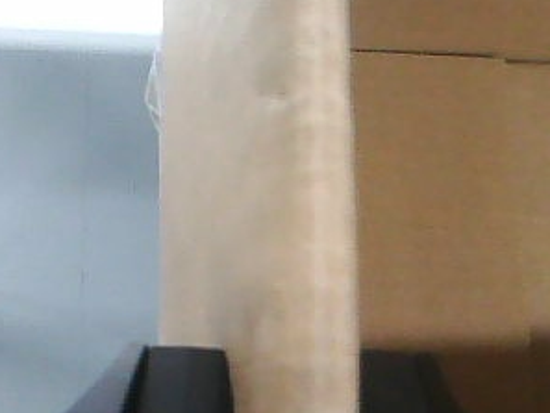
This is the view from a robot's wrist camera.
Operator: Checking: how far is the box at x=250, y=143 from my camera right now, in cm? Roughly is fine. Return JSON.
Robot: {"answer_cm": 11}
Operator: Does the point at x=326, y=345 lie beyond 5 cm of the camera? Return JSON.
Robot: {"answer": true}
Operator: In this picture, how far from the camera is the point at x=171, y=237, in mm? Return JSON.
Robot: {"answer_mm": 203}
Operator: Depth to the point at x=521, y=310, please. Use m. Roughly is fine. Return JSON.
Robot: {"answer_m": 0.35}
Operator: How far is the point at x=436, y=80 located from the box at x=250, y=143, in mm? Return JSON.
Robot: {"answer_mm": 278}
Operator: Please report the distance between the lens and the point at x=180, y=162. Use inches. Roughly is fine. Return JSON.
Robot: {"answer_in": 7}
